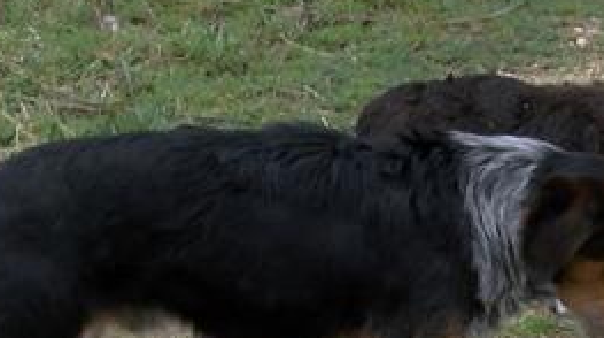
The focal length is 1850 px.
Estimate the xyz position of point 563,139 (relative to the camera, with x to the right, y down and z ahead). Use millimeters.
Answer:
(1009, -116, 7107)

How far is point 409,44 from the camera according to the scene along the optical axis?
30.7 ft

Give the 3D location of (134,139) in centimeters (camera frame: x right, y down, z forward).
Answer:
(-42, -7, 469)

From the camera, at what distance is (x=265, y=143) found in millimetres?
4735

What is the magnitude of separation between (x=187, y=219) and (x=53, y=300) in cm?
39

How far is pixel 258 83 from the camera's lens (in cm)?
868

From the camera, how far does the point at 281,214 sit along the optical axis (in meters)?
4.58

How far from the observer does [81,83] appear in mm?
8540

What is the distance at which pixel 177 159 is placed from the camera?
15.1 ft

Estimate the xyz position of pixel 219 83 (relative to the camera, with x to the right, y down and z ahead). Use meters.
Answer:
(-0.38, -0.40, 8.69)

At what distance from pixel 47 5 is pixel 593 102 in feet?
11.3

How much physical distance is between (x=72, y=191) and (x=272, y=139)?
567mm

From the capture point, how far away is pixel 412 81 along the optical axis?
27.3ft

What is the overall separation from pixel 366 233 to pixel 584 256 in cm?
59

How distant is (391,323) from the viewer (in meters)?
4.57

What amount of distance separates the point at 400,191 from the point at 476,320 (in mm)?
380

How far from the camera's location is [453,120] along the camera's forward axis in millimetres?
7205

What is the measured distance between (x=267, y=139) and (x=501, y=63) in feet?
15.0
